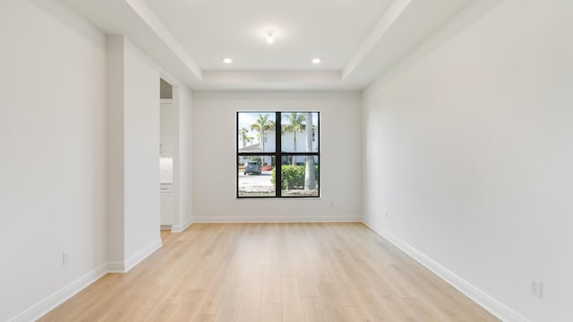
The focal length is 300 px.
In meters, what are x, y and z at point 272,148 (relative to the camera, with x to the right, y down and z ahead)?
(-0.28, -0.25, 6.07)

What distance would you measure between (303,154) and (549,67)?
4.40 m

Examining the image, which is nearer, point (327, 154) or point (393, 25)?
point (393, 25)

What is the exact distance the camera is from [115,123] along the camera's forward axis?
3.20 metres

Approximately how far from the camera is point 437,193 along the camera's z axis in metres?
3.14

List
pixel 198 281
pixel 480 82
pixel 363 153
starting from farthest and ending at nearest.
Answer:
1. pixel 363 153
2. pixel 198 281
3. pixel 480 82

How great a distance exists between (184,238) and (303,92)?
3431mm

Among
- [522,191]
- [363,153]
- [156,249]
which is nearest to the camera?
[522,191]

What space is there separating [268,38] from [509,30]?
2.54 meters

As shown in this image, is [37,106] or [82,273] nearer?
[37,106]

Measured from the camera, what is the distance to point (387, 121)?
459 centimetres

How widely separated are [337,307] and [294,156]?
3887mm

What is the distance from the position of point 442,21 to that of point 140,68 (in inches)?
134

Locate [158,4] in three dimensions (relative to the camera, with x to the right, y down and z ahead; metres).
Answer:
(-1.29, -1.58, 3.01)

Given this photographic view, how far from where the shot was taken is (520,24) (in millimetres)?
2102

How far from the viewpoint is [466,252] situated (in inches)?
105

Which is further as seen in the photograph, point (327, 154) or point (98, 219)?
point (327, 154)

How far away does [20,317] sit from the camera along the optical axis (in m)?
2.12

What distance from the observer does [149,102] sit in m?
3.89

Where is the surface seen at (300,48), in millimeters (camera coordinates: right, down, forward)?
(197, -1592, 4227)

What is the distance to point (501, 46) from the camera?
2.27m

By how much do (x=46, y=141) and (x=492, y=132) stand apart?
3.54 metres

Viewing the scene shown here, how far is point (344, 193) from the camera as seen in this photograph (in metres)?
5.94
